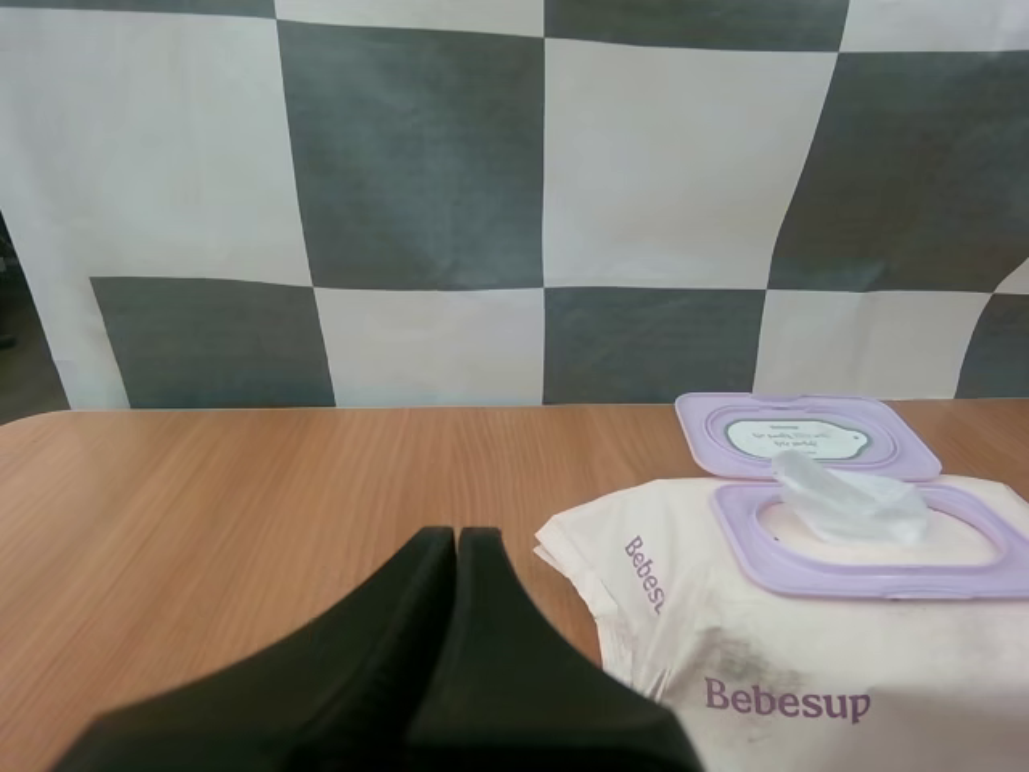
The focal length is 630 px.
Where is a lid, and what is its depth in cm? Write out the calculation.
Location: (733, 430)
Endpoints: (686, 434), (922, 440)
Span in the image = √((922 − 686)² + (440 − 434)²) = 236 px
True span ≈ 11.3 cm
Distance from the camera = focal length × true span ÷ span in the image = 630 × 11.3 ÷ 236 = 30.2 cm
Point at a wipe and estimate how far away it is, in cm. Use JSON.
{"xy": [848, 507], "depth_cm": 23.7}
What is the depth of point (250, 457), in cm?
40.1
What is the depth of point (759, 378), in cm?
46.0
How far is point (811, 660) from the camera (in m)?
0.193
